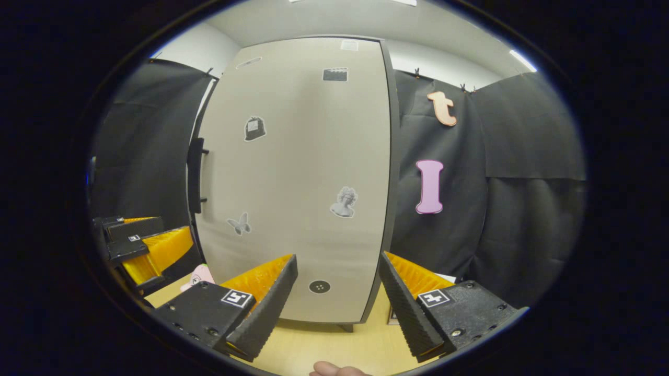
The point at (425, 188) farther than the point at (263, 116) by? 555 millimeters
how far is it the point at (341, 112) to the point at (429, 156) 760 millimeters
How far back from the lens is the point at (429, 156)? 781 millimeters
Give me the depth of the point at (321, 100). 207 millimeters
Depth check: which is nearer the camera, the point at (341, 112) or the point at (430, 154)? The point at (341, 112)
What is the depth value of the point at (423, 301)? 61 millimeters
